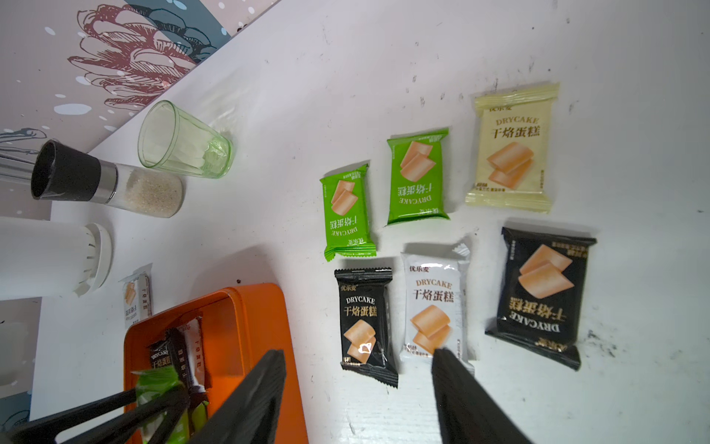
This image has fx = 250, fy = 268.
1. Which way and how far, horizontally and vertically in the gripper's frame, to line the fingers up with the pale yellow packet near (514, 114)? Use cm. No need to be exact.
It's 12 centimeters right and 7 centimeters up in the gripper's frame.
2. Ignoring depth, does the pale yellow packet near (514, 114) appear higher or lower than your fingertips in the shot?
The pale yellow packet near (514, 114) is higher in the shot.
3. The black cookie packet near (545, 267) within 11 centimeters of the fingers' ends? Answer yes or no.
no
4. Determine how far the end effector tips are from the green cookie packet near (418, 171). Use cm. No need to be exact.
It measures 16 centimeters.
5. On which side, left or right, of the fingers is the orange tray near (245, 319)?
I'd say left.
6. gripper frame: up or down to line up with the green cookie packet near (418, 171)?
Go up.
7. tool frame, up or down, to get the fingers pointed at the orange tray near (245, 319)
To aim directly at the orange tray near (245, 319), the end effector must shift, in its own frame, down.
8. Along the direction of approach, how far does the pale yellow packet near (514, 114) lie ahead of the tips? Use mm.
139 millimeters from the fingertips.
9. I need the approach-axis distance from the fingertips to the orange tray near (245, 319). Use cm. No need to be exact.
Approximately 10 centimeters.
